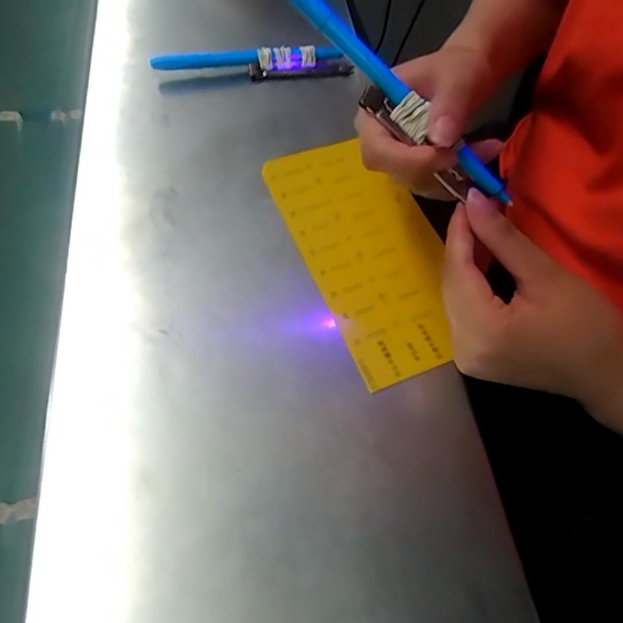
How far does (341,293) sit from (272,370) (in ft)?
0.22

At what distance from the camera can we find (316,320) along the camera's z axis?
300 millimetres

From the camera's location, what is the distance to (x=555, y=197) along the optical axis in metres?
0.34

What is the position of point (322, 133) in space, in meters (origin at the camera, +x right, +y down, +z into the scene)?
(0.009, -0.146, 0.381)

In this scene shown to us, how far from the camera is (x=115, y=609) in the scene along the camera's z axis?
21.1 centimetres

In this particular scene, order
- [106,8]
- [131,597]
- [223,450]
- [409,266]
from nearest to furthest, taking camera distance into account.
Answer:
[131,597]
[223,450]
[409,266]
[106,8]

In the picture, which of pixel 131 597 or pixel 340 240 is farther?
pixel 340 240

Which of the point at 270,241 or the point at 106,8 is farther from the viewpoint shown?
the point at 106,8

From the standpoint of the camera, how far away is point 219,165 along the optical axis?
350 mm

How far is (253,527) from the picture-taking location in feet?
0.78

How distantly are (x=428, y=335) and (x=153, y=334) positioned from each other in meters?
0.17

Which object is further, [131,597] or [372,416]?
[372,416]

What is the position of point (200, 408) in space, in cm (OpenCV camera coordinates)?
(-6.3, 5.5, 26.5)

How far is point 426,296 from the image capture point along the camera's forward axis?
0.997 ft

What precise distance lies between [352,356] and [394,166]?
11.5cm

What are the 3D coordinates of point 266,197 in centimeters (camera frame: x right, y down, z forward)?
(-3.2, -8.3, 33.7)

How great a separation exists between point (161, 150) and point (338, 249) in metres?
0.15

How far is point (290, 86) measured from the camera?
1.293 ft

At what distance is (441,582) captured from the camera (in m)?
0.23

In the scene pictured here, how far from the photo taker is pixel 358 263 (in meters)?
0.32

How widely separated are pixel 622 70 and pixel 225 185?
254 mm

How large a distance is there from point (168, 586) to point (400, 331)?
185mm

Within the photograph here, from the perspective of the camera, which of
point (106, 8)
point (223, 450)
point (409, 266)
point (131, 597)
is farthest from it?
point (106, 8)
